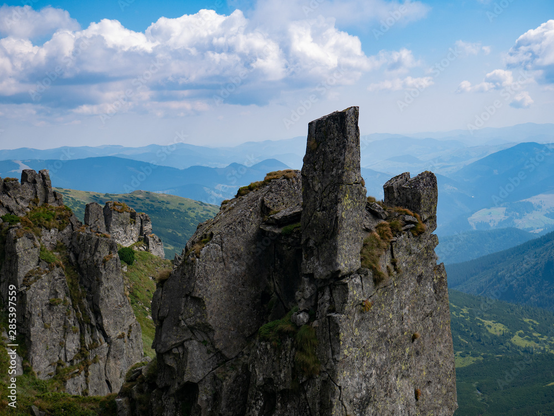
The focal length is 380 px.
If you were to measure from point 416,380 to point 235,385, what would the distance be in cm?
1132

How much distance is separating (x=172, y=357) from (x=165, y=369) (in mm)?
1519

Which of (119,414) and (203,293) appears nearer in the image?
(203,293)

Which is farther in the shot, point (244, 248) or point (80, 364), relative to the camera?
point (80, 364)

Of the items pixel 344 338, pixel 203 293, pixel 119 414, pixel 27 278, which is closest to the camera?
pixel 344 338

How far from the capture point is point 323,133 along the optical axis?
2023cm

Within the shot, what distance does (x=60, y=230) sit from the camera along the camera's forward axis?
54.3 meters

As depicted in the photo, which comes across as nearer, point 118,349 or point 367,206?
point 367,206

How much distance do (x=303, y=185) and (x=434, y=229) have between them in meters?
11.8

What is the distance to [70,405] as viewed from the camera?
96.9 ft

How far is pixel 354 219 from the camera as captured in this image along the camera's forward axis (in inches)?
794

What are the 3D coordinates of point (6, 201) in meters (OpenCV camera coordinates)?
(-37.37, -0.92, 51.88)

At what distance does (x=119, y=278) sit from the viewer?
5422 centimetres

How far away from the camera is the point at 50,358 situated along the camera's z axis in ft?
151

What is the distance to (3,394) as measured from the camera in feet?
105

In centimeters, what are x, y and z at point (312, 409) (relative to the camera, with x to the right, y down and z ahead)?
(172, 985, 1841)

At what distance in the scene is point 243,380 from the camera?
22484 millimetres

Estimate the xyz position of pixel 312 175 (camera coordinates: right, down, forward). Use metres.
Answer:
(1.94, -1.80, 20.72)

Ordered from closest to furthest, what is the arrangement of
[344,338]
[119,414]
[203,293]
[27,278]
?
[344,338], [203,293], [119,414], [27,278]

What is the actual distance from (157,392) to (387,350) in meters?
15.0

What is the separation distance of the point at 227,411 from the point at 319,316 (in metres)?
8.51

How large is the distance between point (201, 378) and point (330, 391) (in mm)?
8434

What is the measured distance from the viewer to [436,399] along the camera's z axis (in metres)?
24.9
